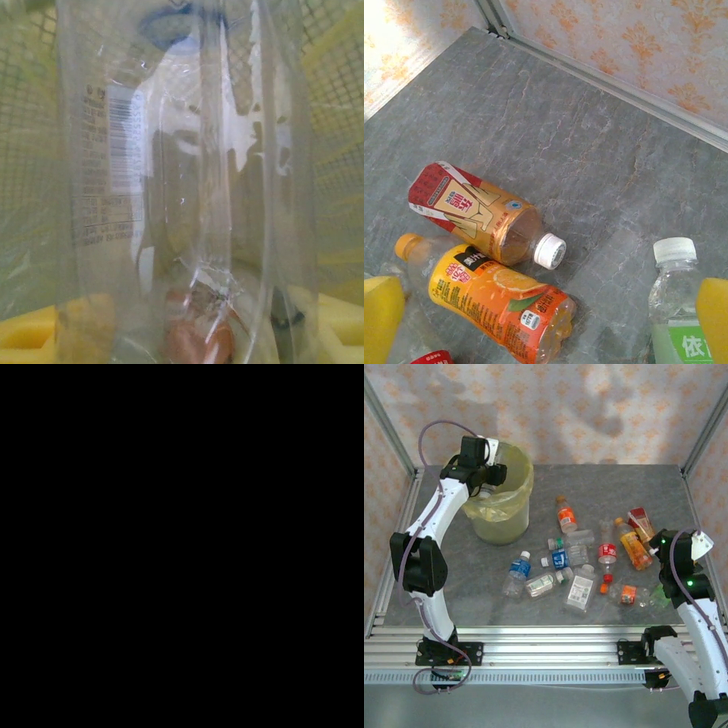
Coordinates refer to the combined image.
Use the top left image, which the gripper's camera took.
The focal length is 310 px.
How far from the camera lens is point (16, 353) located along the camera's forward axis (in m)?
0.06

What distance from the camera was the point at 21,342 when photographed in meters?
0.07

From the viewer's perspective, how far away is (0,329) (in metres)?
0.07

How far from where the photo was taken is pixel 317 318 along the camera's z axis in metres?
0.07

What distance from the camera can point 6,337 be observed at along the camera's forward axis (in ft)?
0.22

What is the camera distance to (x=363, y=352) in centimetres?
5.6
